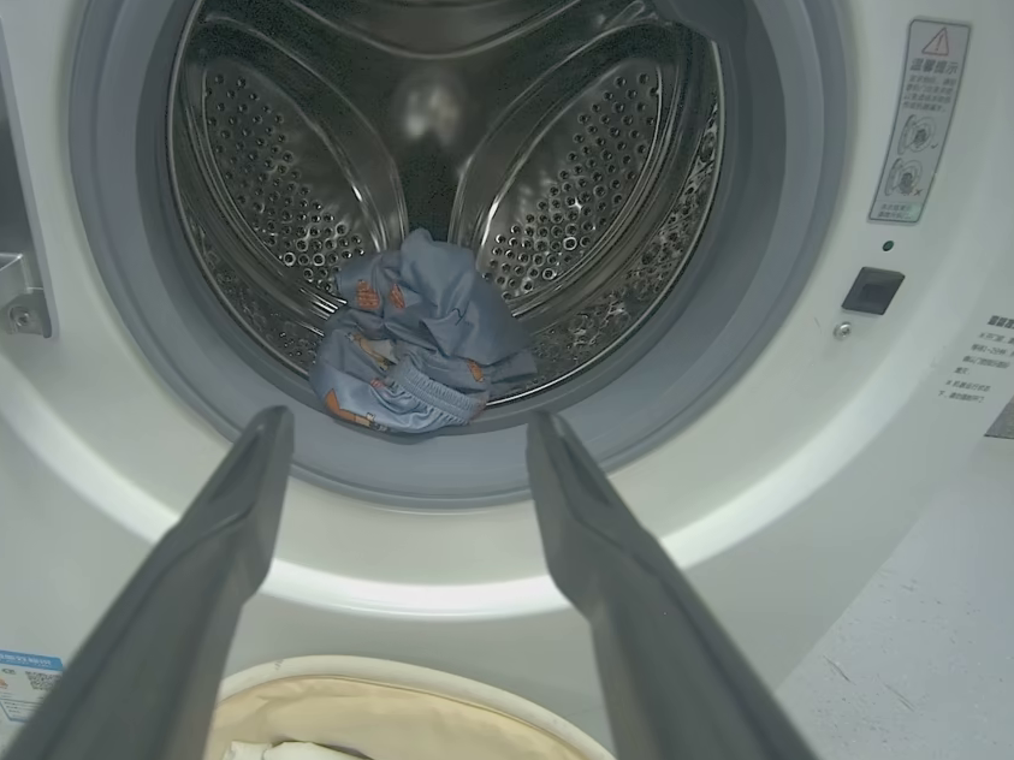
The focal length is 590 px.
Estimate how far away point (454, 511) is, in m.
0.37
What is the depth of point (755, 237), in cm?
27.8
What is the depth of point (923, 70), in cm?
23.0
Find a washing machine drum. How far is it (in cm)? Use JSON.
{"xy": [521, 96], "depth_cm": 57.1}
